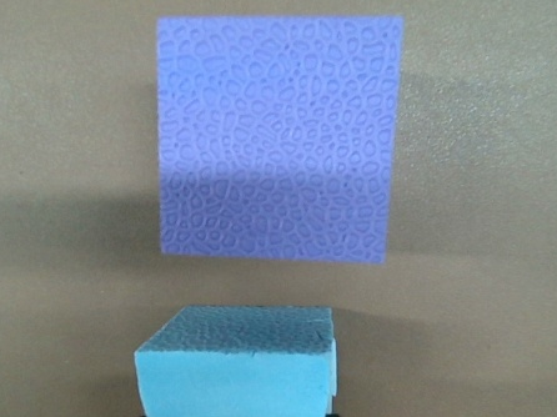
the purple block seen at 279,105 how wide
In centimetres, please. 5.7
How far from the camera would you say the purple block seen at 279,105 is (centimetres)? 11.5
